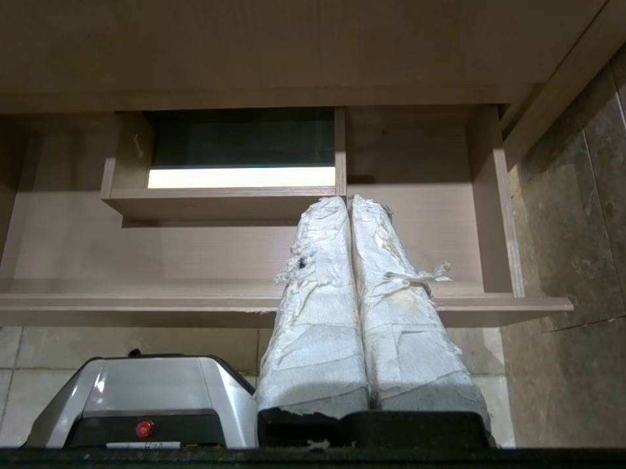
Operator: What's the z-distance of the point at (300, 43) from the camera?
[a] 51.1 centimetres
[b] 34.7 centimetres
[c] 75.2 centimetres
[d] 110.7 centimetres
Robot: [a]
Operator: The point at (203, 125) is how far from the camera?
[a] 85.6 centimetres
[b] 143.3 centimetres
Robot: [a]
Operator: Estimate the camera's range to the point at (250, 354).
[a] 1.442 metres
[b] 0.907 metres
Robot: [b]
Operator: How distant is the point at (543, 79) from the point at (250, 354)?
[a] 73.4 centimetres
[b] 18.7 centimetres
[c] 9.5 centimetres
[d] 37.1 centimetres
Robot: [a]
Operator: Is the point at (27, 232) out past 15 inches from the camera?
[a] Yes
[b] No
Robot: [a]
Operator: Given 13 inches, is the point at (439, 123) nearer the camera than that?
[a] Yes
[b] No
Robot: [b]
